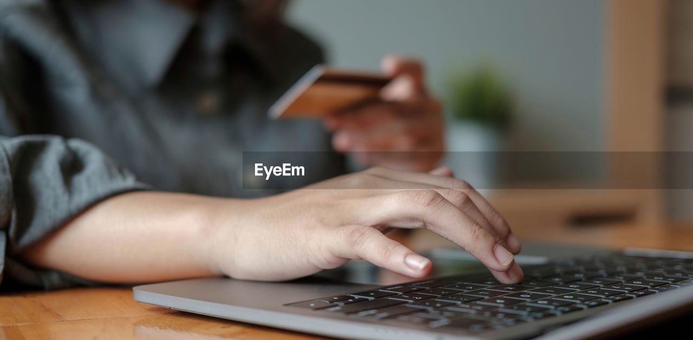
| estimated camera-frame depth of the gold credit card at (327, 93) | 58.6 cm |
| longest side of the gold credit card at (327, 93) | 7.5 cm |
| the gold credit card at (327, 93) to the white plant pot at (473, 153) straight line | 66.2 cm |
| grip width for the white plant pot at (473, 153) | 7.6 cm |
